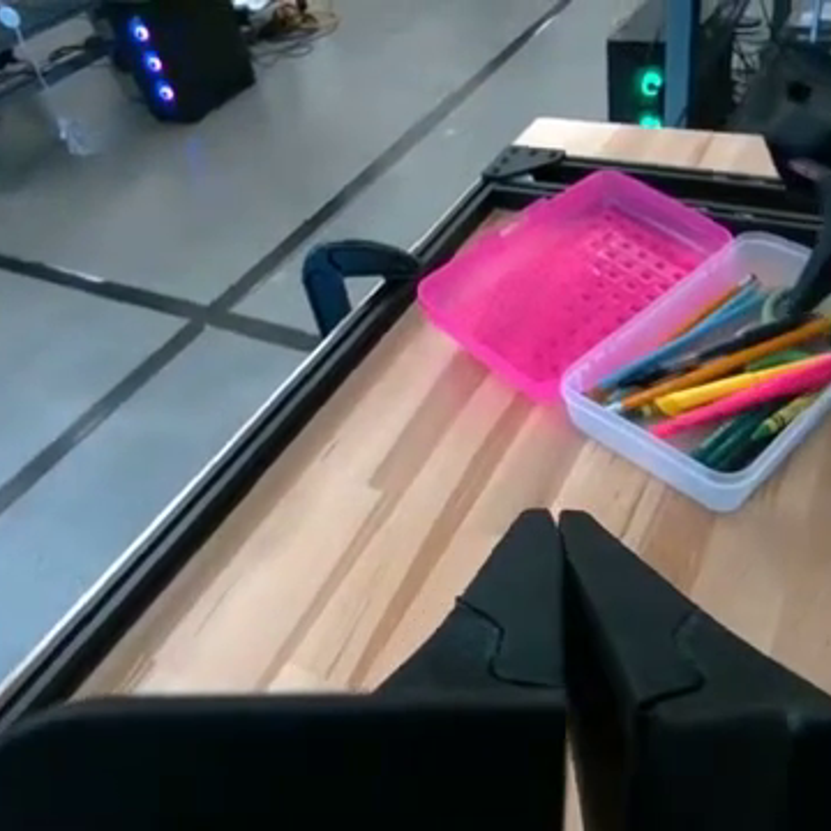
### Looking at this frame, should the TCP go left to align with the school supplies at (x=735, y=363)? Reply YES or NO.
NO

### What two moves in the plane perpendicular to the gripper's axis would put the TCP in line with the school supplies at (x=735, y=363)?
right by 140 mm / down by 72 mm

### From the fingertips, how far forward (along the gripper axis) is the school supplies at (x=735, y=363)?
362 mm

